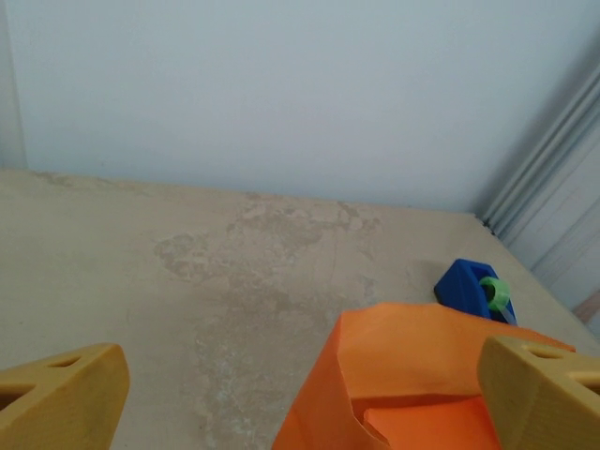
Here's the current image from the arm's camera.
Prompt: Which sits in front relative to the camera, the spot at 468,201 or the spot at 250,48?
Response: The spot at 250,48

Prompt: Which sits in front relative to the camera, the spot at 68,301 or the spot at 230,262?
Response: The spot at 68,301

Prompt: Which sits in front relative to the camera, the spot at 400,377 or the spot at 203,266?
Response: The spot at 400,377

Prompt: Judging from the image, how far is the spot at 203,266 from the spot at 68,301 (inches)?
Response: 5.7 inches

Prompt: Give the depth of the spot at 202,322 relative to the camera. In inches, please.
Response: 15.0 inches

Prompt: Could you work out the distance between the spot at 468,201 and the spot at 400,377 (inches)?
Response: 30.4 inches

